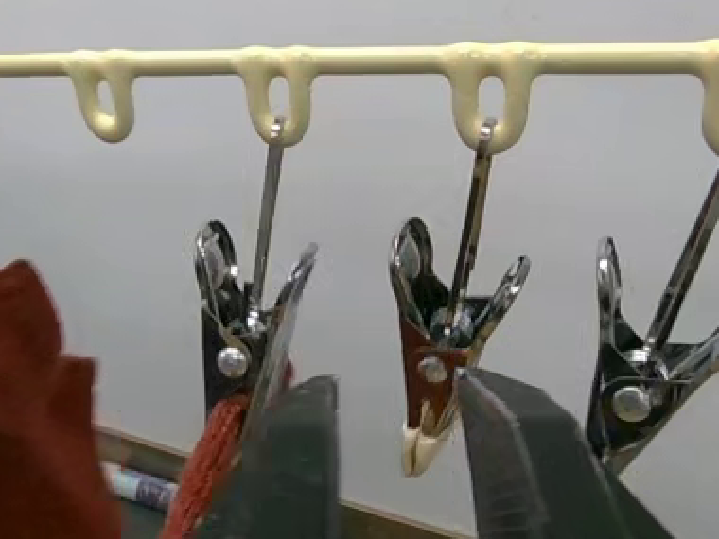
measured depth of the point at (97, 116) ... 165 millimetres
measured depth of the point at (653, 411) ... 153 millimetres
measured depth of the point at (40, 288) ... 228 millimetres
